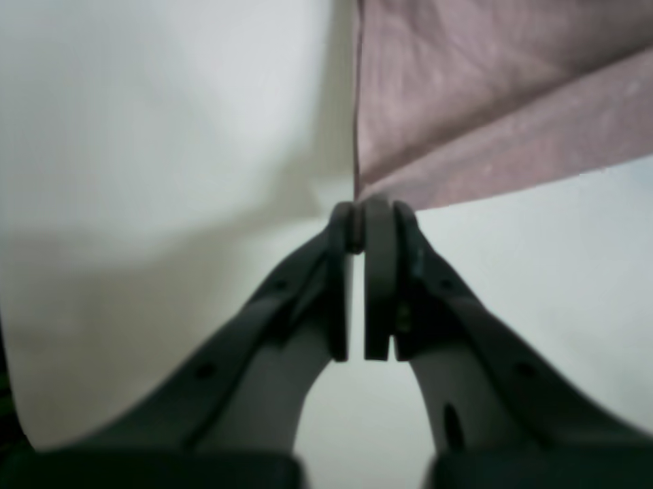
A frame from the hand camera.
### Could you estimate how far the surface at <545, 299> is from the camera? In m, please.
about 0.162 m

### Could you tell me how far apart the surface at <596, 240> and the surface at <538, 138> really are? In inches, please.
about 2.1 in

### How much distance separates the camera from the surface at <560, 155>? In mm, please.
about 148 mm

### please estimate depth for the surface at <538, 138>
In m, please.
about 0.148 m

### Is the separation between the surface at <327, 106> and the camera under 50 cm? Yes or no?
yes

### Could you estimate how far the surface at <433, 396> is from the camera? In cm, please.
about 8.7 cm

